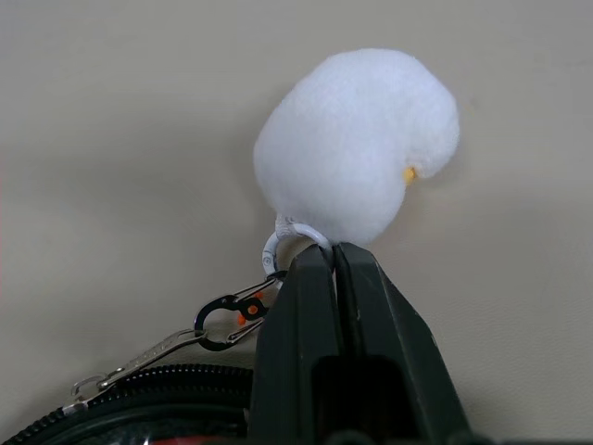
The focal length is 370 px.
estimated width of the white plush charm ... 40 mm
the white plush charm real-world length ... 57 mm
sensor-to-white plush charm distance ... 93 mm
